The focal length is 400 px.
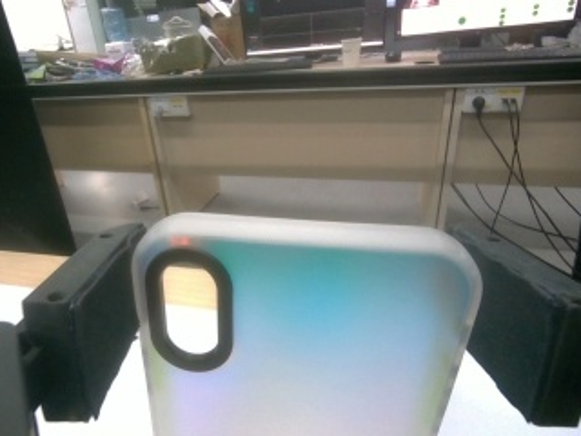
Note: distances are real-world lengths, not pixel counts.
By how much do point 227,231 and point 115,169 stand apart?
1.93 meters

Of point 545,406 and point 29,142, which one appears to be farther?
point 29,142

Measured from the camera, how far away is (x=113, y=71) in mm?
1739

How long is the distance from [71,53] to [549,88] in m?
1.98

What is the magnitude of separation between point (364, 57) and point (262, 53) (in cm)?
47.1

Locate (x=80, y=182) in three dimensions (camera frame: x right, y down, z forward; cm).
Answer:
(-148.8, -25.1, 266.7)

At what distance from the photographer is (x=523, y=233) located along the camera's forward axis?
67.78 inches

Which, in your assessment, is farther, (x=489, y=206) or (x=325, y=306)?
(x=489, y=206)

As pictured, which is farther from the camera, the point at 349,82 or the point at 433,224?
the point at 433,224

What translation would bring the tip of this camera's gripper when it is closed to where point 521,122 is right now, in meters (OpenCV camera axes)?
(0.756, -0.322, 1.248)

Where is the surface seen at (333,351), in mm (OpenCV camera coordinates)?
(8, 26, 78)

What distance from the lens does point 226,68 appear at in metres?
1.67

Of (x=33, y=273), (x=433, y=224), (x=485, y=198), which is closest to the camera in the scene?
(x=33, y=273)

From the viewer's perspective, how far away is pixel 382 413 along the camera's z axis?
8.5 cm

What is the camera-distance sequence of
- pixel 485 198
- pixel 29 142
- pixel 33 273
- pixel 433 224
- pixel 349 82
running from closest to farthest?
1. pixel 33 273
2. pixel 349 82
3. pixel 29 142
4. pixel 433 224
5. pixel 485 198

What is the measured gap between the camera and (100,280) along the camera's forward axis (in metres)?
0.07

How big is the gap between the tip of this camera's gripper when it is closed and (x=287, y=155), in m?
1.56

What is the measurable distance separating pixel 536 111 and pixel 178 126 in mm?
1308

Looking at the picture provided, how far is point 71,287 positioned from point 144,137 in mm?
1776

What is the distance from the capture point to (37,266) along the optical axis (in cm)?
51.8

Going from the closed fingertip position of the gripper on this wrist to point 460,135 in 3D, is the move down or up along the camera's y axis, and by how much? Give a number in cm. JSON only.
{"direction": "up", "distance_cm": 30.2}

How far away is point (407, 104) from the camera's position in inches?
57.68

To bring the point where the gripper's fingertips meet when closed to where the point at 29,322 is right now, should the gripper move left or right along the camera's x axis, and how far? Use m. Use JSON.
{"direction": "left", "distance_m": 0.043}

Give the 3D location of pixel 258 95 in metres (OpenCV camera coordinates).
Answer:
(-0.128, -0.480, 1.543)

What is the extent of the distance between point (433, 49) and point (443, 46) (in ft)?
0.22

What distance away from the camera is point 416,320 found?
0.07 metres

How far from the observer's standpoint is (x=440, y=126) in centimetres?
147.7
